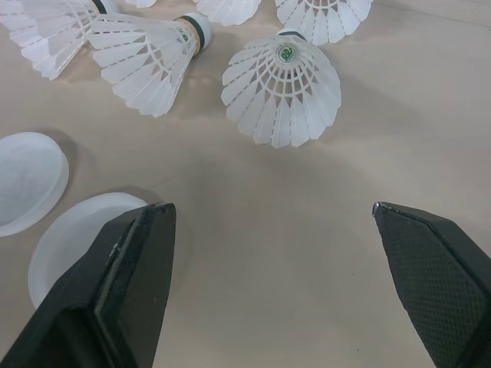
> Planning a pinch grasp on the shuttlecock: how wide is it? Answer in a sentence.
The shuttlecock measures 6.1 cm across.
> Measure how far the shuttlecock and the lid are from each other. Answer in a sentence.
The shuttlecock and the lid are 12.7 cm apart.
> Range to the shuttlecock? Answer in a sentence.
The image puts the shuttlecock at a depth of 16.2 cm.
